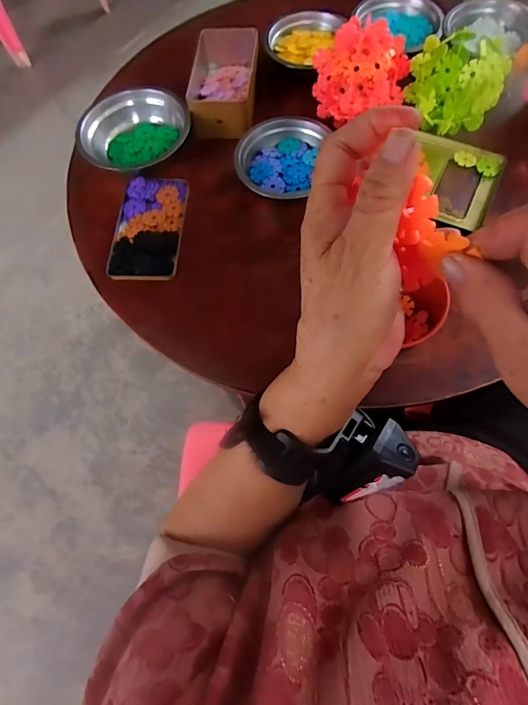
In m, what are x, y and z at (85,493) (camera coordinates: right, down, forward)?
(-0.434, 0.343, 0.920)

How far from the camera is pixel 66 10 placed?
150.9cm

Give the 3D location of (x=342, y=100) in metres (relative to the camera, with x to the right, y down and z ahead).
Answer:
(0.106, -0.340, 0.511)

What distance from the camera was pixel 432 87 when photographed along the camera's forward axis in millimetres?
486

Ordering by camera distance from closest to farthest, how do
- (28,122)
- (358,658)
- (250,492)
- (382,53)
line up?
(358,658) → (250,492) → (382,53) → (28,122)

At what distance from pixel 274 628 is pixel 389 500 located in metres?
0.115

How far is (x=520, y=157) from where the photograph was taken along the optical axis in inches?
21.00

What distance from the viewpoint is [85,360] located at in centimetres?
103.7

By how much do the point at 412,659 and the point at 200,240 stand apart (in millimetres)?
471

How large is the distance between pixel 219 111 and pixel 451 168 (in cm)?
34.5

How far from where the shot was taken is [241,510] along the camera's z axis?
243 millimetres

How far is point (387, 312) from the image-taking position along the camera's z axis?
177 millimetres

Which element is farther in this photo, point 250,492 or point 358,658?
point 250,492

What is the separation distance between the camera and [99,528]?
3.026 ft

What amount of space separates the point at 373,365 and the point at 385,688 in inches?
5.49

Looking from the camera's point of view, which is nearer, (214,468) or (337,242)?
(337,242)

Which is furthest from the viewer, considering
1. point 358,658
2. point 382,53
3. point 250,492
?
point 382,53

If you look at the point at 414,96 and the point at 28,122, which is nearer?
the point at 414,96

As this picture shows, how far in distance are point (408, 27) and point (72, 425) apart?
42.46 inches

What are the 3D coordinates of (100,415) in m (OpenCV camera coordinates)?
(-0.425, 0.163, 0.988)

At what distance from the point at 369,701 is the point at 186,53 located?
32.04 inches

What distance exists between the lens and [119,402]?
0.965 m

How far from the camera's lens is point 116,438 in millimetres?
950
